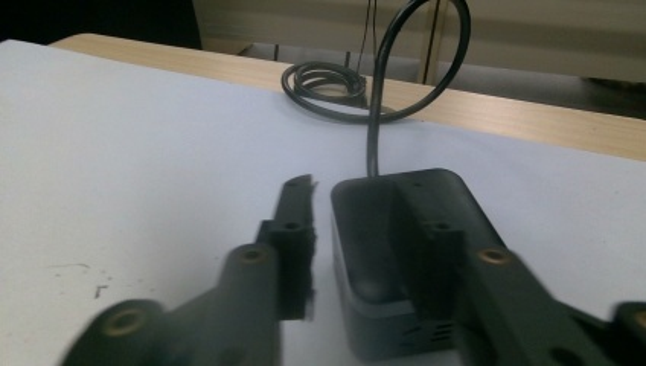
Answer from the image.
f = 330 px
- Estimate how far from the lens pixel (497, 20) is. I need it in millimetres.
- 1136 mm
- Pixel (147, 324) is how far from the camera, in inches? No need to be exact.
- 2 in
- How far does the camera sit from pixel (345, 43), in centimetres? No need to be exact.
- 137 cm
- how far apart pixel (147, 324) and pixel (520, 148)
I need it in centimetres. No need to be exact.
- 27 cm
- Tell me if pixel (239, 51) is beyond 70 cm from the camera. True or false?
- true
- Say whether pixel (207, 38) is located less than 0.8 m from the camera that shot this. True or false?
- false
